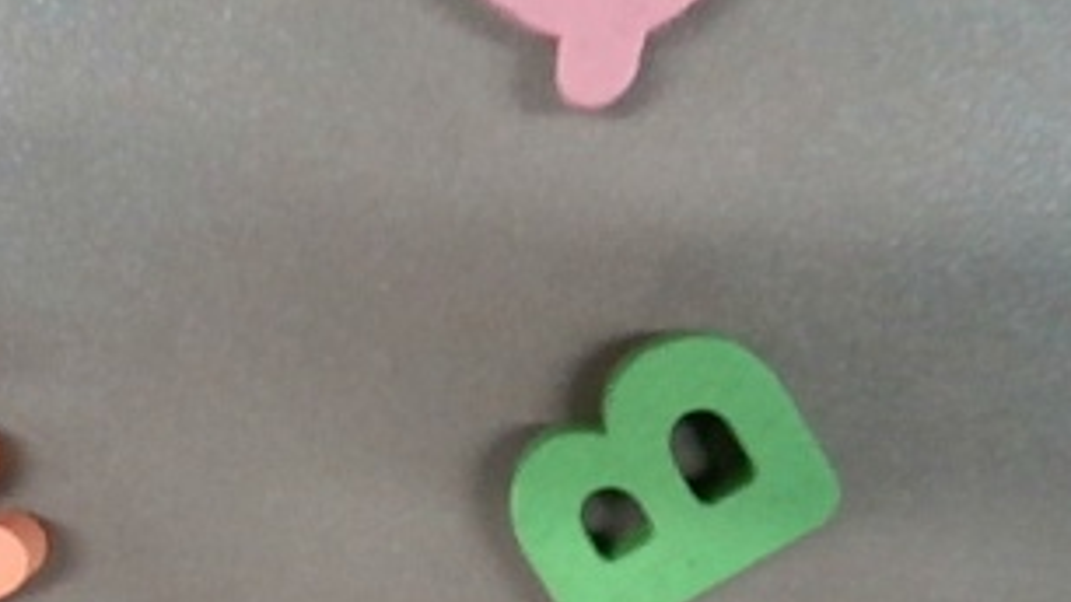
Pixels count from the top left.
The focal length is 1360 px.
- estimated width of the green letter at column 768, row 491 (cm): 3.1
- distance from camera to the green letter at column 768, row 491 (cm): 13.8
